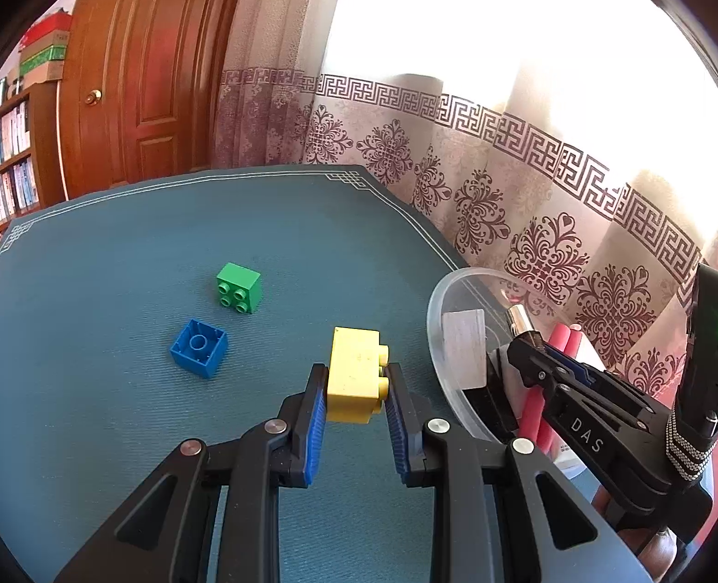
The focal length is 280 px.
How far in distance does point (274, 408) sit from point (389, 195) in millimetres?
411

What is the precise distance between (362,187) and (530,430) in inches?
17.43

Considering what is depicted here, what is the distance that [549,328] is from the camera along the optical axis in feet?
0.94

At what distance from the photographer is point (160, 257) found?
248 millimetres

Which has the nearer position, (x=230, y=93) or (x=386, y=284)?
(x=386, y=284)

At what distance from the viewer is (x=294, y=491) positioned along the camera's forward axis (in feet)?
0.44

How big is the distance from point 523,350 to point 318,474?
154 mm

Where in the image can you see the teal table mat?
(104,406)

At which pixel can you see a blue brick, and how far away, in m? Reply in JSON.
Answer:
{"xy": [199, 348], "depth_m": 0.176}

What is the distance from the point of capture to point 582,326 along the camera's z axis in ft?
0.95

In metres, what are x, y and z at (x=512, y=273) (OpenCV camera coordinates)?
(0.187, -0.023, 0.309)

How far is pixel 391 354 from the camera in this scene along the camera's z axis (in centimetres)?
22.8

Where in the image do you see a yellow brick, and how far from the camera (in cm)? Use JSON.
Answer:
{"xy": [353, 375], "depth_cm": 10.4}

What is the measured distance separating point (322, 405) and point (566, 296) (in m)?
0.32

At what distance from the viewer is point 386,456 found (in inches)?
6.47

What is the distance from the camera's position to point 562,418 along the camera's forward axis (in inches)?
3.66

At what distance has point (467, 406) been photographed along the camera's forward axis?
6.23 inches

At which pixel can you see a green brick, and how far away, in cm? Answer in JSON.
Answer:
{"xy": [239, 288], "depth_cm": 20.5}

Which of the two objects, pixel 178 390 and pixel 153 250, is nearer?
pixel 178 390

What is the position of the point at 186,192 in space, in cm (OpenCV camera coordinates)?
(-26.1, -15.3, 35.5)
